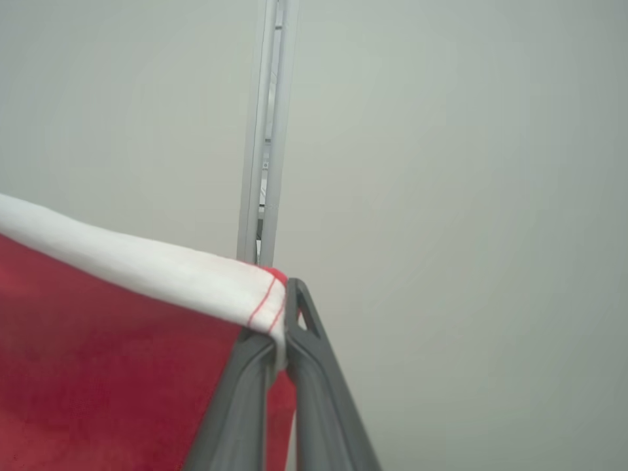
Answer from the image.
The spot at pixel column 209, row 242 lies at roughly 663 mm from the camera.
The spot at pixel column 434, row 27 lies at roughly 589 mm from the camera.
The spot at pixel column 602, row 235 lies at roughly 554 mm from the camera.
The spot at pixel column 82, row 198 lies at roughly 703 mm from the camera.
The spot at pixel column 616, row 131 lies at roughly 546 mm from the camera.
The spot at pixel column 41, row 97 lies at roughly 710 mm from the camera.
